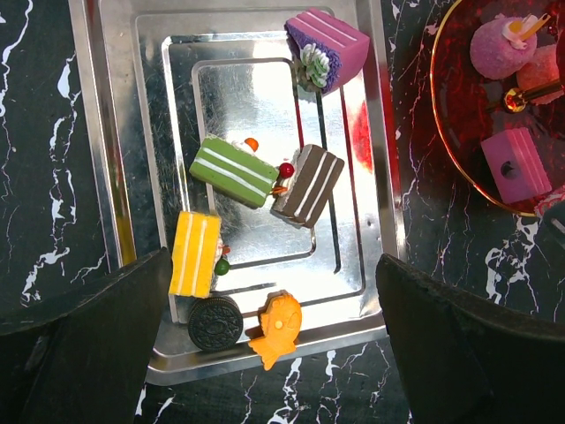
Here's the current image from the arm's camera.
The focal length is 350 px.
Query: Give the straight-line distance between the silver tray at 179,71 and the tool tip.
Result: 20.9 cm
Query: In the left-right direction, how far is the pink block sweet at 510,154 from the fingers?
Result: right: 21.5 cm
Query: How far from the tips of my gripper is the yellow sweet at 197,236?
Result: 12.5 cm
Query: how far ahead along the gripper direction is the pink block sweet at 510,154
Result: 16.2 cm
